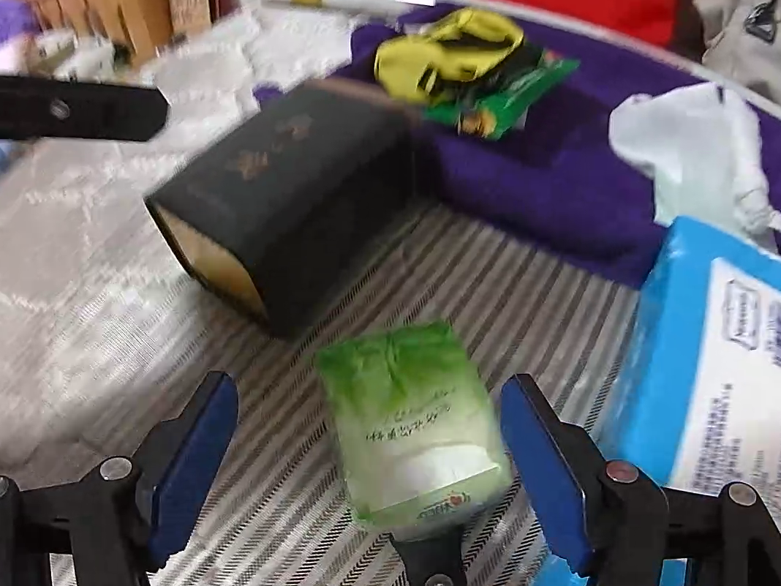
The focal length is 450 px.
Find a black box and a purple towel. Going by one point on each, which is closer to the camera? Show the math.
Black box: pixel (272, 211), depth ≈ 17.5 cm
Purple towel: pixel (552, 182), depth ≈ 20.6 cm
Depths: 17.5 < 20.6
Answer: black box
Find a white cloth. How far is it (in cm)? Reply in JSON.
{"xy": [690, 139], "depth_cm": 21.2}
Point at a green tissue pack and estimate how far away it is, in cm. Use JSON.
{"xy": [423, 456], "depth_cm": 14.4}
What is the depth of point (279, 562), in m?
0.148
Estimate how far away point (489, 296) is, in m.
0.216
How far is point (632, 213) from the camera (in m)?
0.188
